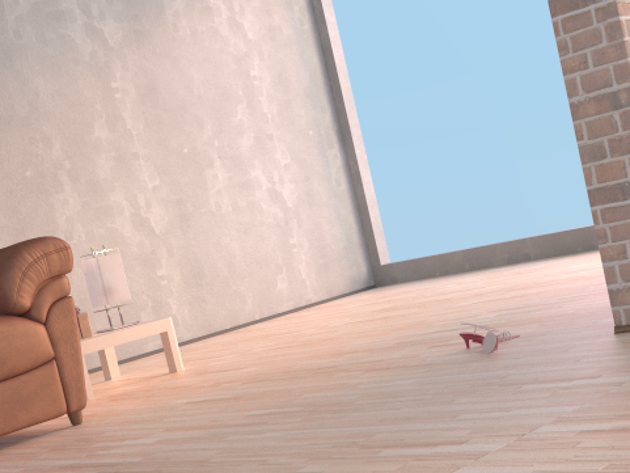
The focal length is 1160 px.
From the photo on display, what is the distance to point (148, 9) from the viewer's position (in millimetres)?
6723

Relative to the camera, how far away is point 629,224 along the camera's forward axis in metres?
3.14

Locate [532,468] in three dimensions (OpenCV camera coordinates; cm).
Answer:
(37, 39, 192)

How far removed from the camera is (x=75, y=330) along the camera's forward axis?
3993 millimetres

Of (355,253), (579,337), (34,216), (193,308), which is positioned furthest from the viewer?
(355,253)

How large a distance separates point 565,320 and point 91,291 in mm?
2259

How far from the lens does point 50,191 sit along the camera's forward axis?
6068mm

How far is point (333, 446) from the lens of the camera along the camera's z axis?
2.53m

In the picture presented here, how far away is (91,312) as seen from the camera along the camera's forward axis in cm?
611

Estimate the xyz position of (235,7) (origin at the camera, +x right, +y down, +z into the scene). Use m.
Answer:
(-0.48, -1.38, 7.20)

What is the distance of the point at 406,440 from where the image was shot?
7.86 ft

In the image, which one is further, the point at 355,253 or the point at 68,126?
the point at 355,253

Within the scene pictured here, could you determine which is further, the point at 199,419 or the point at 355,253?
the point at 355,253

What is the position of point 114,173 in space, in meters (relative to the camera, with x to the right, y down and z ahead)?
(-1.08, -0.34, 6.37)

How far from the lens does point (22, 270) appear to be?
3.88 meters

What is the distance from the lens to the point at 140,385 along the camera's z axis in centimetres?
480

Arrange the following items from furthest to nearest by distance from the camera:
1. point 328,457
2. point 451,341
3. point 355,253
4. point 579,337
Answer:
1. point 355,253
2. point 451,341
3. point 579,337
4. point 328,457

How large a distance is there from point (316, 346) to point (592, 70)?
78.1 inches

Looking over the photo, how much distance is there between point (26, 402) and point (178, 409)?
51cm

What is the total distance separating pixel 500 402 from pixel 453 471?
0.57m

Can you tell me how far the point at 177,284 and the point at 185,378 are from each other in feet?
6.15

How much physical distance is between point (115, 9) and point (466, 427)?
4700 mm

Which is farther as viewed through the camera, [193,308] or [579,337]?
[193,308]
